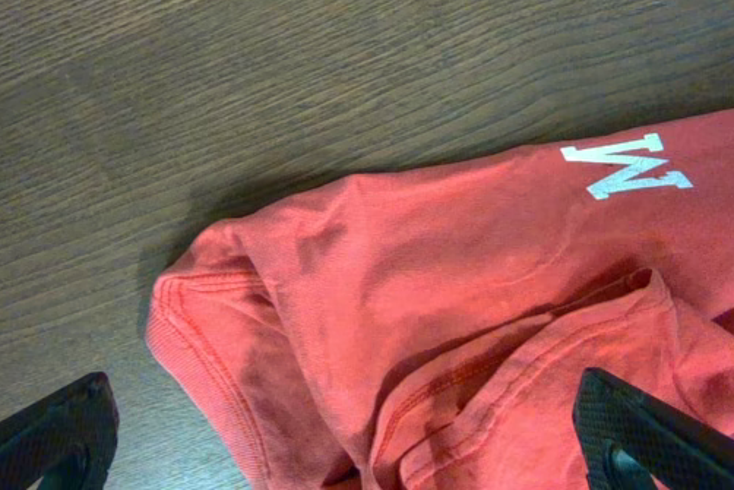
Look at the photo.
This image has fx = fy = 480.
[request] How far into the scene is the fabric @ column 385, row 316, counting from the camera?
[reply] 20.5 centimeters
[request] is the gripper right of the fabric @ column 385, row 316
[reply] Nope
